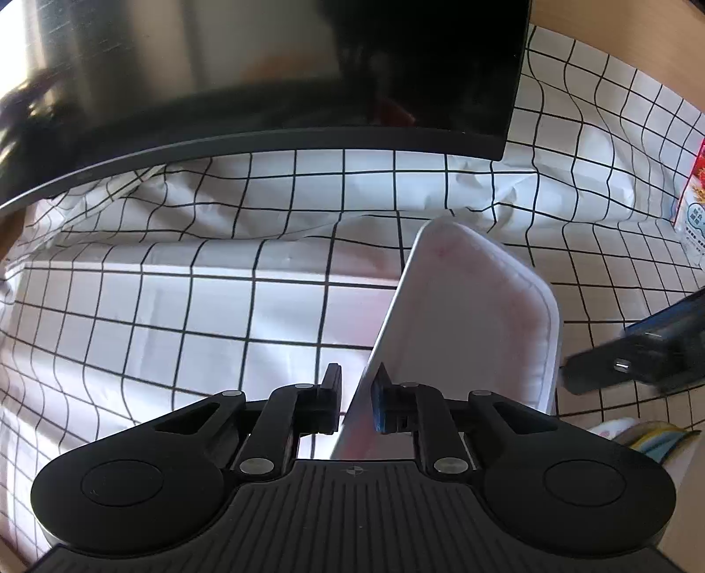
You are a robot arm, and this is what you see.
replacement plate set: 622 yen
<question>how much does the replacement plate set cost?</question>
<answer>the replacement plate set costs 622 yen.</answer>
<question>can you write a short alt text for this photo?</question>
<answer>a black robot gripper with its jaws at the edge of a white rectangular plate, over a checked cloth with a dark screen behind.</answer>
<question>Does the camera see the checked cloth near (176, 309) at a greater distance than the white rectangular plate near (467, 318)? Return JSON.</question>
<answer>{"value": true}</answer>
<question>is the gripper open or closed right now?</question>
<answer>nearly closed</answer>
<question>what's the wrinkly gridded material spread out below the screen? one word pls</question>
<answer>cloth</answer>
